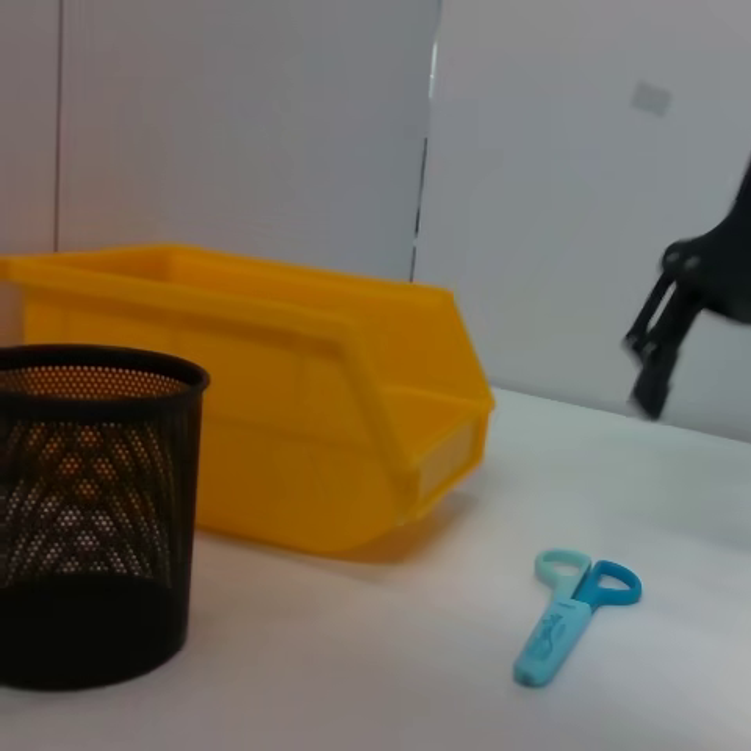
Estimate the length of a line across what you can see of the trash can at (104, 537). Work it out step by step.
Real size: about 12.8 cm
Edges: (104, 348), (104, 684)
Apparent size = 684 - 348 = 336 px
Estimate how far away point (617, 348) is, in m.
0.832
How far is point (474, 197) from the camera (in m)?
0.850
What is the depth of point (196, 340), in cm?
44.3
